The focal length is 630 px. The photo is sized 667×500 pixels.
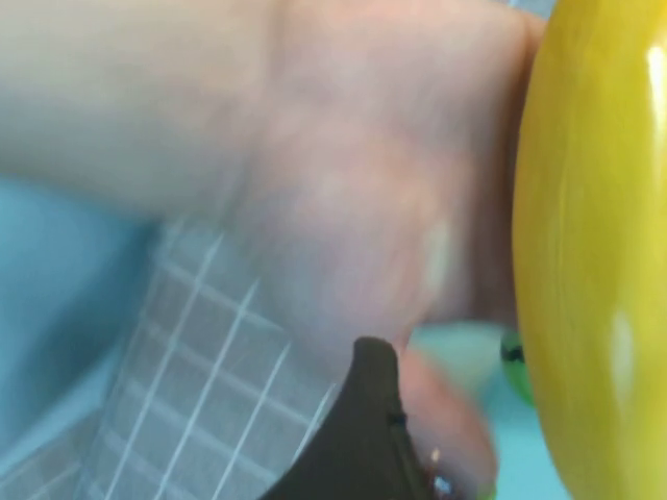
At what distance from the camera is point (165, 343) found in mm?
558

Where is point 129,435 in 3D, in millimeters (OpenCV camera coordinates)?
(-184, 164, 584)

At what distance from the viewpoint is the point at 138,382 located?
0.576 meters

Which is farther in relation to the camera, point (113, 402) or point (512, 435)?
point (113, 402)

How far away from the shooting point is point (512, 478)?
41.8 centimetres

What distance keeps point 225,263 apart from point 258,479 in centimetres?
18.2

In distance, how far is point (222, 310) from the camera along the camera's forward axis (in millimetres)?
529

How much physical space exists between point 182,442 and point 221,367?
82 mm

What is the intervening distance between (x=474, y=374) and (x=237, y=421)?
0.213m

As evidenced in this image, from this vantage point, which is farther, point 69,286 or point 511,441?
point 69,286

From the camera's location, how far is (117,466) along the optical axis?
0.592 meters

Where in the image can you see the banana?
[594, 261]

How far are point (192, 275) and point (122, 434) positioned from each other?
0.569 feet

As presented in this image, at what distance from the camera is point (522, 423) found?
413mm

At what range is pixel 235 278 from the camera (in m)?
0.523

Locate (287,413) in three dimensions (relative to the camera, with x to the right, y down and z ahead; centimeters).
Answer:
(-3.4, 12.5, 50.7)

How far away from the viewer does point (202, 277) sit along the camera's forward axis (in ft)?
1.759
